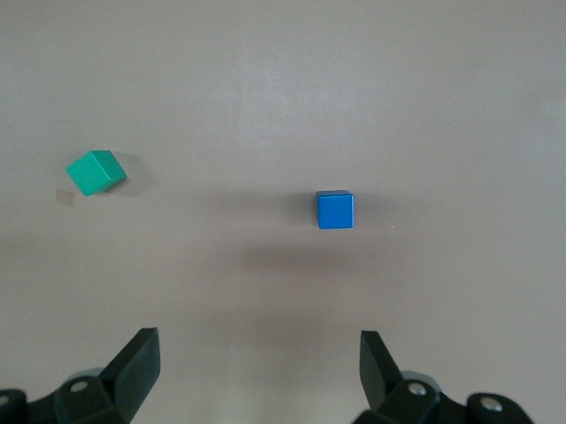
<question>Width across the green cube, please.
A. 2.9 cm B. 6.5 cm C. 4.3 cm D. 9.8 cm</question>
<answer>B.</answer>
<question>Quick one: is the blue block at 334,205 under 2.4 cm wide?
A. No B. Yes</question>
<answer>A.</answer>
